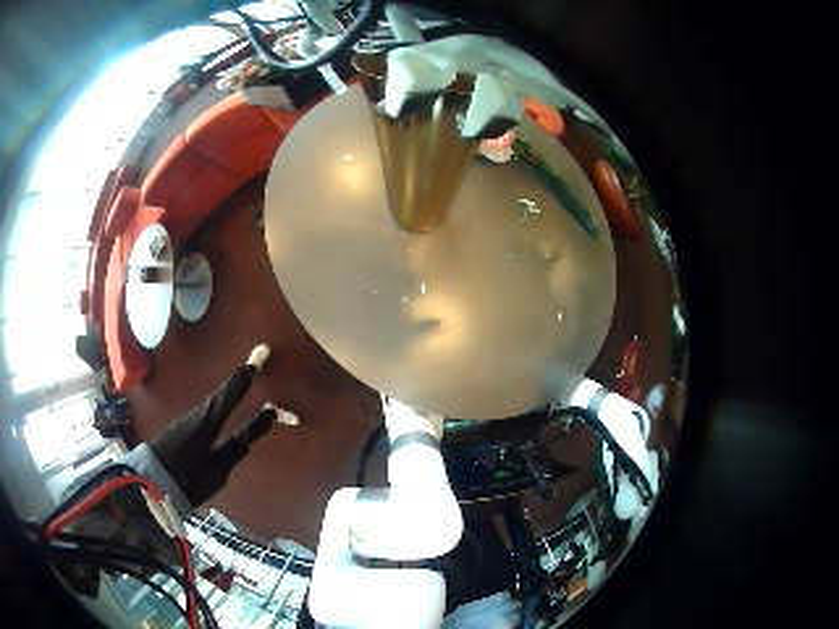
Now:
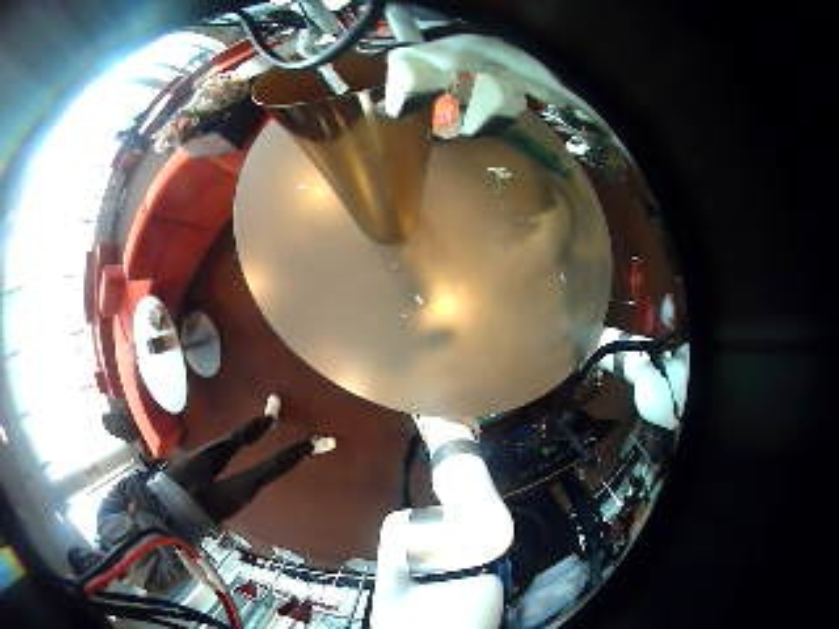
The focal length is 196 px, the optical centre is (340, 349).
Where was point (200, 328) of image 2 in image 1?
[197, 271]
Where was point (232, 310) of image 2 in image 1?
[233, 261]
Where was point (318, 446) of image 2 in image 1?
[281, 418]
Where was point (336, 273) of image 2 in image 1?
[354, 244]
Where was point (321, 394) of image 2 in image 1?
[297, 367]
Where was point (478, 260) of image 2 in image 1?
[486, 273]
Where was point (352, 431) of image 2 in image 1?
[317, 411]
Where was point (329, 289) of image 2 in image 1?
[342, 256]
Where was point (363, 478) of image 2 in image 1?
[315, 459]
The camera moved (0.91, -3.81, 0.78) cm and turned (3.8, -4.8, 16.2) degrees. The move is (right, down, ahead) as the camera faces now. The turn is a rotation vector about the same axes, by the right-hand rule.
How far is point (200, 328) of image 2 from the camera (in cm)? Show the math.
Match in image 1: (197, 271)
Lens distortion: too large to triangulate
Depth by eye ≈ 142.1 cm
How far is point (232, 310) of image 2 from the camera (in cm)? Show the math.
Match in image 1: (233, 261)
Lens distortion: too large to triangulate
Depth by eye ≈ 139.4 cm
